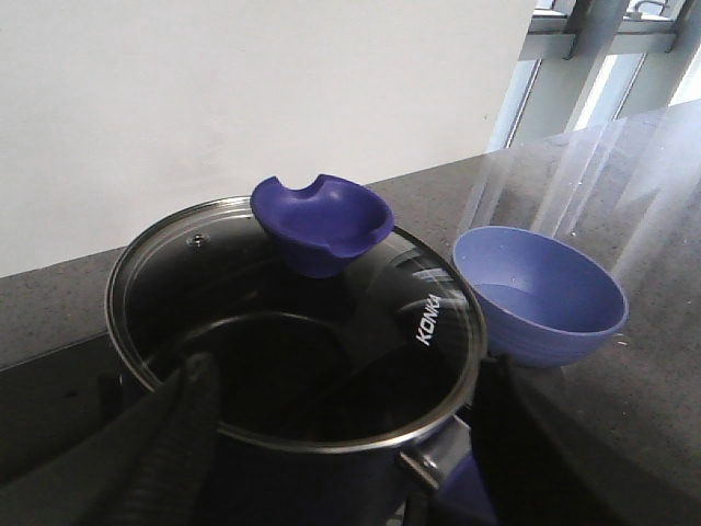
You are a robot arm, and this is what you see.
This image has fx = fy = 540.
Would pixel (37, 482) be farther from the viewpoint than pixel (248, 229)? No.
is pixel (35, 380) more distant from the lens than pixel (627, 310) No.
how far away is pixel (35, 380) from pixel (37, 482)
Report lengths in inches. Straight line: 13.6 in.
Camera distance of pixel (551, 478)? Report lengths in inches. Pixel (551, 478) sits about 3.4 in away.
Does pixel (208, 411) appear deeper in the image than pixel (71, 163)? No.
For the log: distance between pixel (248, 229) and pixel (208, 411)? Report lengths in inches. The distance is about 7.4 in.
distance pixel (551, 478) and pixel (71, 163)
Report lengths in inches. Just about 16.6 in.
